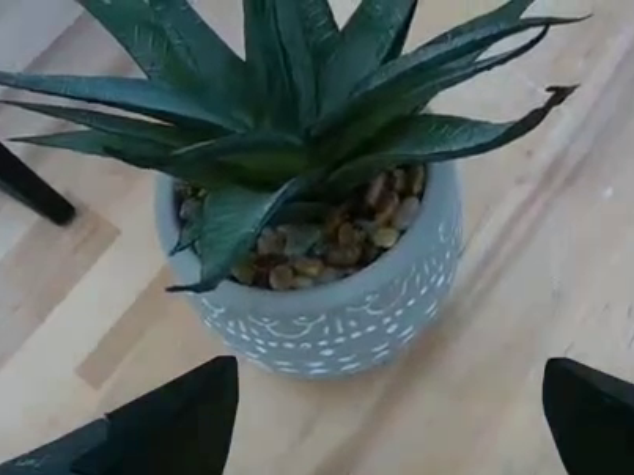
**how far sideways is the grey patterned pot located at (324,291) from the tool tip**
The arm's lateral step to align the jaws with the grey patterned pot located at (324,291) is 0.4 inches to the left.

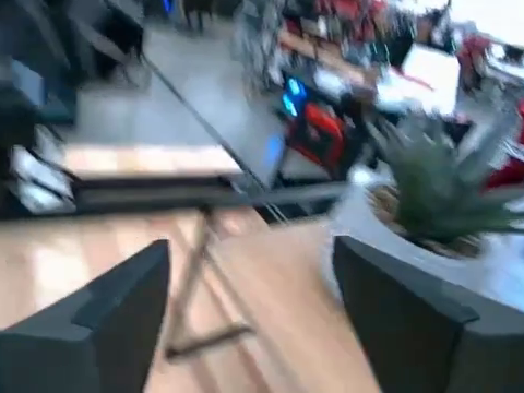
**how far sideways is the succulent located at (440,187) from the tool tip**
The arm's lateral step to align the jaws with the succulent located at (440,187) is 4.1 inches to the right.

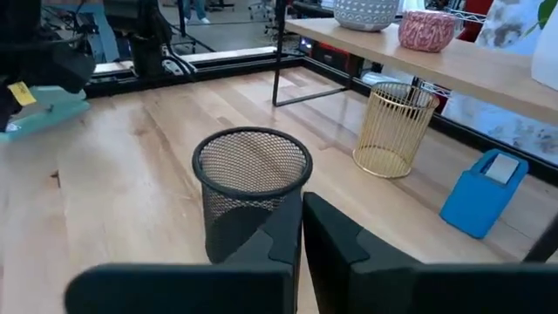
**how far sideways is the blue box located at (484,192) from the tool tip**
The arm's lateral step to align the jaws with the blue box located at (484,192) is 7.6 inches to the right.

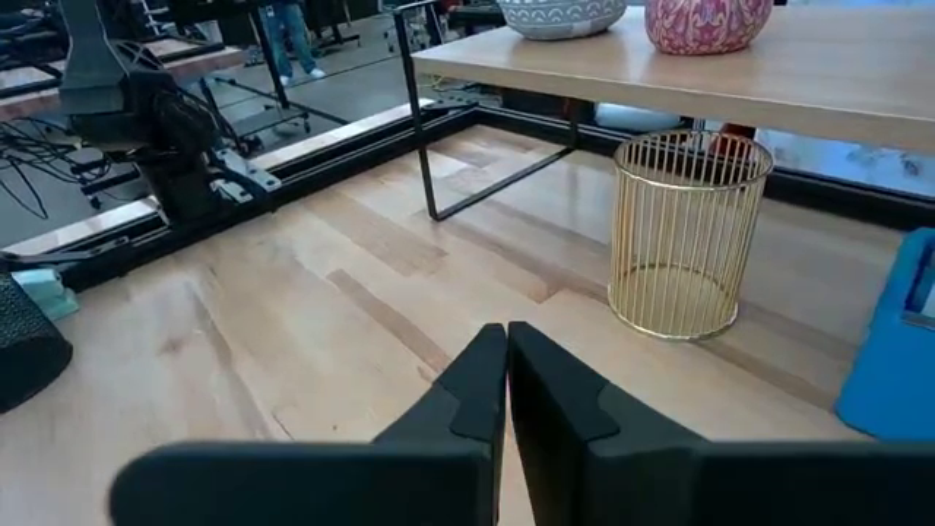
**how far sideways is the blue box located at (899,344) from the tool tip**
The arm's lateral step to align the jaws with the blue box located at (899,344) is 6.7 inches to the right.

